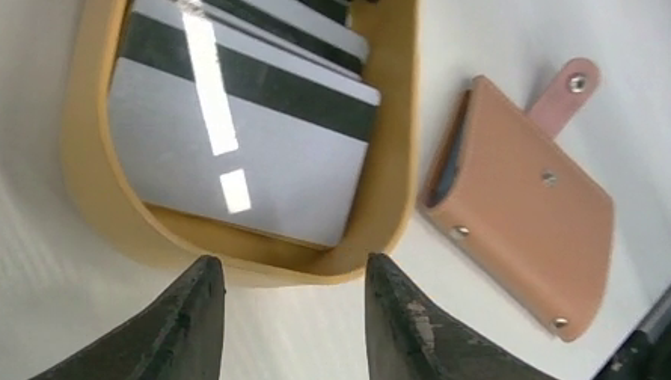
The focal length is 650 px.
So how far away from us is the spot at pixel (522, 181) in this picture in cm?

roughly 28.7 cm

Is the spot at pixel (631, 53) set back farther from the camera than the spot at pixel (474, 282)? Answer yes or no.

yes

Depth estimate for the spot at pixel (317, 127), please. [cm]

roughly 20.5 cm

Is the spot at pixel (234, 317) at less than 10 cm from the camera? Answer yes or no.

no

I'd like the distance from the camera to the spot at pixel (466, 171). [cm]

roughly 26.4 cm

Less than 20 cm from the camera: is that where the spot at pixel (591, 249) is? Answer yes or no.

no

